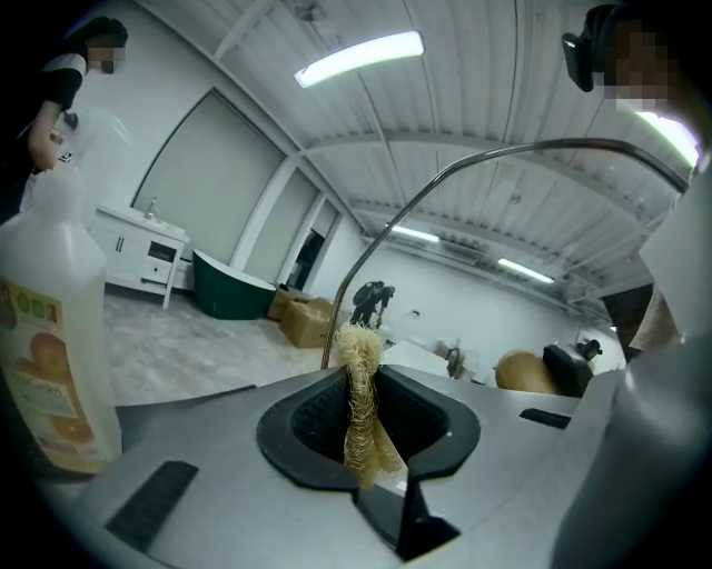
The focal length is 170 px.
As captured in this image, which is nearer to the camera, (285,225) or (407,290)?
(285,225)

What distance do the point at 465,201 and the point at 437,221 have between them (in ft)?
2.432

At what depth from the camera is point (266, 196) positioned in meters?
2.275

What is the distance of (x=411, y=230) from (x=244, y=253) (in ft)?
10.415

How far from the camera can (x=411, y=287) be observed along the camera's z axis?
4407mm

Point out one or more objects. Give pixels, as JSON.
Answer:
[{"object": "straw-coloured loofah scrubber", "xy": [358, 388]}]

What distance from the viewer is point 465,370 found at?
3099mm

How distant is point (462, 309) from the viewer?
12.600 ft

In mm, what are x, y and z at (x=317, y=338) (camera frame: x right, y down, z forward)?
(-623, 782, 2261)

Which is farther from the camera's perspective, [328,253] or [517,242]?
[328,253]

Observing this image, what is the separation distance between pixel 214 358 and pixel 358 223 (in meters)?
4.371

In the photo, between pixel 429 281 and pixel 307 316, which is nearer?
pixel 307 316

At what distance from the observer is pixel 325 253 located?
388.6 cm

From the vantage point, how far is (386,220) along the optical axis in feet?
13.174

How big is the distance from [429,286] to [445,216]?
1.907 meters

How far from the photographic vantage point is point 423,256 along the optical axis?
13.976ft

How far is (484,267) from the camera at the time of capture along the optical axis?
372.5 cm

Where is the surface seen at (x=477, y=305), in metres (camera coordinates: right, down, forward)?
(2.878, 0.556, 3.715)
